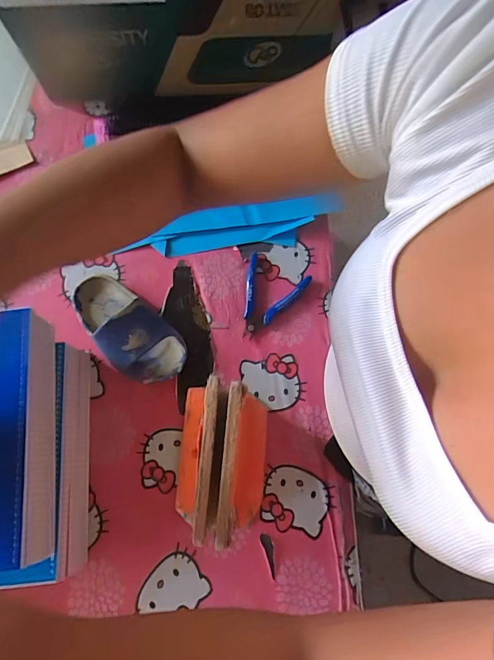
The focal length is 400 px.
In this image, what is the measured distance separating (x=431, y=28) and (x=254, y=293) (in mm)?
377

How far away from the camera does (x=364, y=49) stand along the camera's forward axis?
21.9 centimetres

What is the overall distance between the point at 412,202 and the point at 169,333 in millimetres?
349

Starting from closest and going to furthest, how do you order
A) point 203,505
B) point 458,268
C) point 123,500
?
point 458,268 < point 203,505 < point 123,500

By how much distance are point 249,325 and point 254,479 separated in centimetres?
19.4

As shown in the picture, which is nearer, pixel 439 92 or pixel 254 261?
pixel 439 92

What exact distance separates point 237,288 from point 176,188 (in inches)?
10.21

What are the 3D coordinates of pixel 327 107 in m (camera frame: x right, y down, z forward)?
(0.048, -0.133, 0.238)

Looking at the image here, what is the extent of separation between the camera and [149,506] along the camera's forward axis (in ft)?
1.540

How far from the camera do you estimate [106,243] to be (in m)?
0.283

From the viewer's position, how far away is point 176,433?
0.496 meters

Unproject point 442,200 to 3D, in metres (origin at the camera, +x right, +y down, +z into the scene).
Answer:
(0.101, -0.067, 0.205)

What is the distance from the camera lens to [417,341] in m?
0.243

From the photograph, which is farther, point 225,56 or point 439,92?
point 225,56

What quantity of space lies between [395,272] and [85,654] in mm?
306

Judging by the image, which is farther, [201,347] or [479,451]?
[201,347]

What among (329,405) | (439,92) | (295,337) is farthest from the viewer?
(295,337)

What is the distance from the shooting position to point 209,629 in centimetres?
27.5

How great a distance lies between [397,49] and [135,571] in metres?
0.527

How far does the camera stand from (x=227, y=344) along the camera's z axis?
20.76 inches

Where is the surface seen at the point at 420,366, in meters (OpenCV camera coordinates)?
(0.107, 0.023, 0.243)

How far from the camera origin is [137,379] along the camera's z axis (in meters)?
0.501

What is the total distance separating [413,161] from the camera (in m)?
0.213
